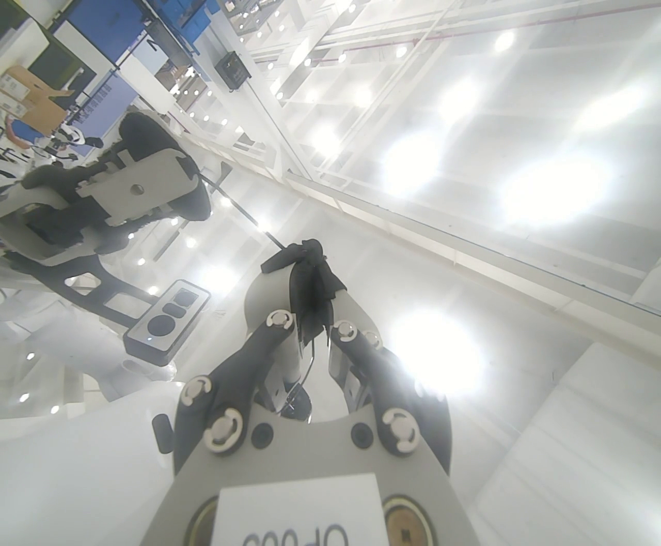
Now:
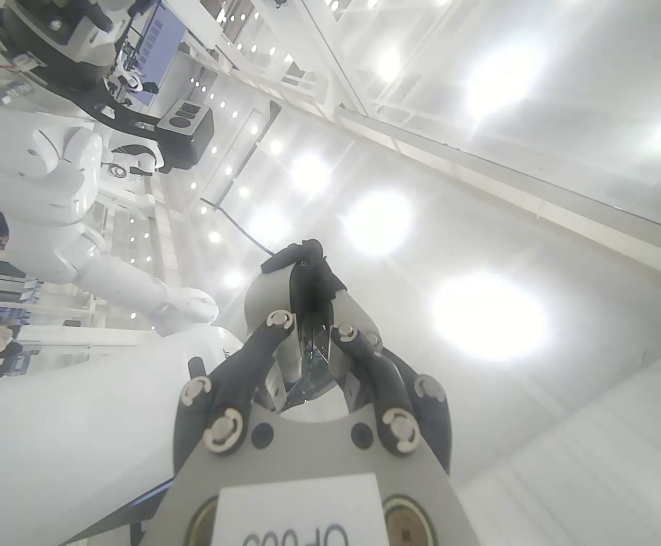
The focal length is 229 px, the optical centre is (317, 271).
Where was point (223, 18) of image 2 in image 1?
[176, 91]
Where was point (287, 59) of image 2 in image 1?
[238, 130]
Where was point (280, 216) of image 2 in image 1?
[230, 266]
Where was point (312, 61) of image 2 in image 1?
[261, 134]
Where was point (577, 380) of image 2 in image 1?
[509, 403]
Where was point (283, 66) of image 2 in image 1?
[234, 135]
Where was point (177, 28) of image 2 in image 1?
[128, 93]
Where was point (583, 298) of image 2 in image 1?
[498, 327]
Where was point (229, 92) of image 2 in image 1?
hidden
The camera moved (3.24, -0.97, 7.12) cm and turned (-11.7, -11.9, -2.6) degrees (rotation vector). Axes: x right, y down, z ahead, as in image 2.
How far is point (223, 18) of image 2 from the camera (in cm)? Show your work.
Same point in image 1: (176, 91)
Lens distortion: small
Without the rotation = (176, 91) rotated by (11.7, 11.9, 2.6) degrees = (224, 20)
Shift in y = 20 - 18 = 2 px, too small to triangulate
Depth: about 482.4 cm
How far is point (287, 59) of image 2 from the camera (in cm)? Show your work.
Same point in image 1: (238, 130)
Lens distortion: small
Without the rotation = (238, 130) rotated by (11.7, 11.9, 2.6) degrees = (288, 62)
Shift in y = 62 - 59 = 3 px, too small to triangulate
Depth: about 525.6 cm
